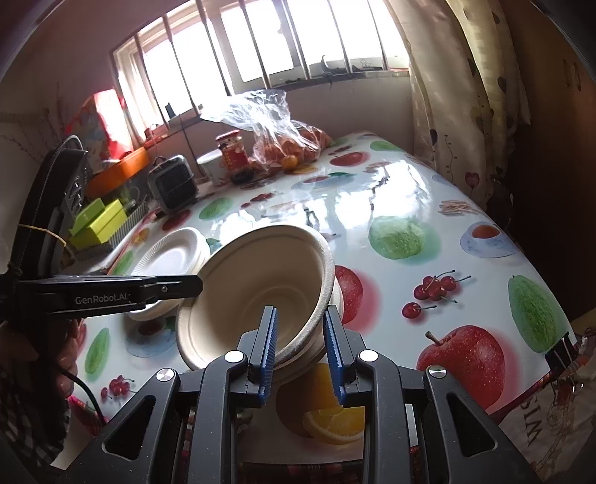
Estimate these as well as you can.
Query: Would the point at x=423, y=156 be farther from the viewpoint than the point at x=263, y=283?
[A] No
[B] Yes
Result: B
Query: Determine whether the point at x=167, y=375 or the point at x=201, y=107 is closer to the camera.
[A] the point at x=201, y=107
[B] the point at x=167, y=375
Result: B
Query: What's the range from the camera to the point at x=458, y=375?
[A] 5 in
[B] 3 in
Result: A
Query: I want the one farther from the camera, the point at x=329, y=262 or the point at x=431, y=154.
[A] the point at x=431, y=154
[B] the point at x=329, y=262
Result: A
